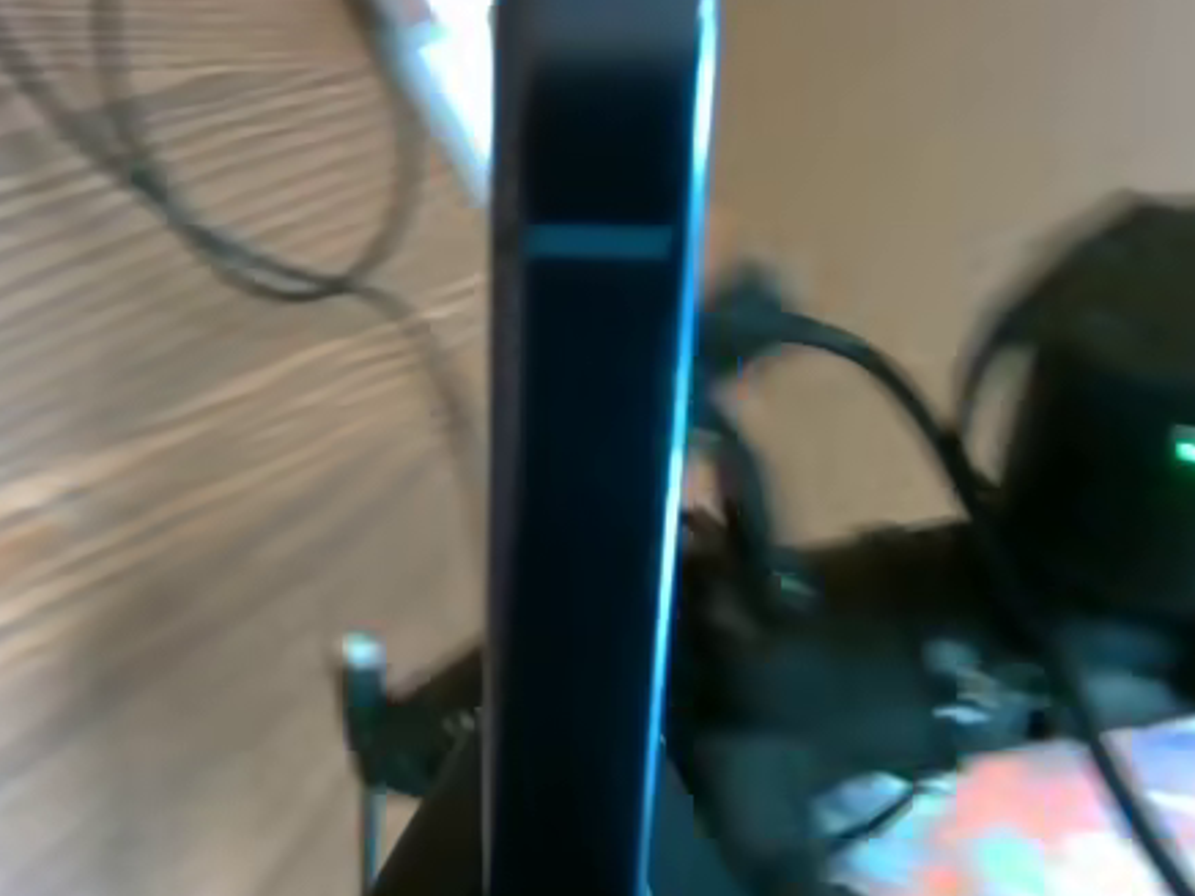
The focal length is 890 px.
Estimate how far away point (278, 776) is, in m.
0.36
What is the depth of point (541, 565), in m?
0.05
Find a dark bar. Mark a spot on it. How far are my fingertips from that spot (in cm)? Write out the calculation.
Where the fingertips would meet: pixel (511, 771), depth ~ 9.5 cm
Dark bar: pixel (607, 20), depth ~ 4.4 cm
Forward = object depth - fingertip depth = 4.4 - 9.5 = -5.1 cm
Right of the fingertips ~ 0.5 cm
Down from the fingertips ~ -5.6 cm
Distance = sqrt(forward**2 + right**2 + down**2) = sqrt((-5.1)**2 + 0.5**2 + (-5.6)**2) = 7.6 cm
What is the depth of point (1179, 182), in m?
0.73
